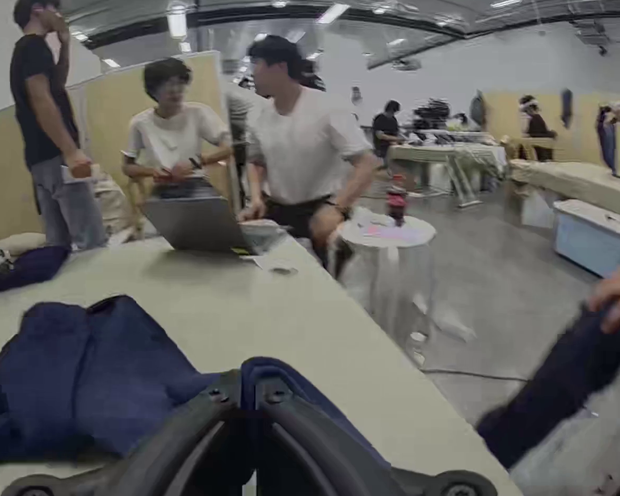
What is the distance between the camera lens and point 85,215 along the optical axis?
1.055 metres

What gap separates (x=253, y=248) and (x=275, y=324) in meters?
0.329

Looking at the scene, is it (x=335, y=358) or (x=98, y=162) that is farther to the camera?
(x=98, y=162)

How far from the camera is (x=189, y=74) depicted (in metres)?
1.252

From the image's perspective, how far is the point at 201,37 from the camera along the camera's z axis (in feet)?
17.859

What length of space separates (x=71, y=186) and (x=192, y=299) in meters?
0.945

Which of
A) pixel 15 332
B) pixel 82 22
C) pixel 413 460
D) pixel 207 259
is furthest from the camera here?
pixel 82 22

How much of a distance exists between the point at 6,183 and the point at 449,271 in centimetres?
302.0

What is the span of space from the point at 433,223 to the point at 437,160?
1.273m

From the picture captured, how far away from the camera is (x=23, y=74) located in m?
0.654

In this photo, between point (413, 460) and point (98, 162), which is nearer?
point (413, 460)

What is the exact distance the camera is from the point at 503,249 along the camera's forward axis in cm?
186.4

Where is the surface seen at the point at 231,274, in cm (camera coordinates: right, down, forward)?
(-17.9, 6.2, 67.1)

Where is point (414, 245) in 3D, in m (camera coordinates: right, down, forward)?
(0.305, -0.008, 0.846)

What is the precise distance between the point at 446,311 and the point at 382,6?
27.068 feet

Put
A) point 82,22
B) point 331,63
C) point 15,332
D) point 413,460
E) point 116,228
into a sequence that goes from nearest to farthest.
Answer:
point 413,460 < point 15,332 < point 116,228 < point 82,22 < point 331,63

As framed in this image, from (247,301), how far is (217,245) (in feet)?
0.930

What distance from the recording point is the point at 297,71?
1101 mm

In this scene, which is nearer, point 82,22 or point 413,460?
point 413,460

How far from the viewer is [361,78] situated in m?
7.151

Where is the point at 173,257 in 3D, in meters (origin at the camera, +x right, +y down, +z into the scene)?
(-0.382, 0.028, 0.785)

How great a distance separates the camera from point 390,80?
24.374 feet

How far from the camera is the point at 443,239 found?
212.9 cm
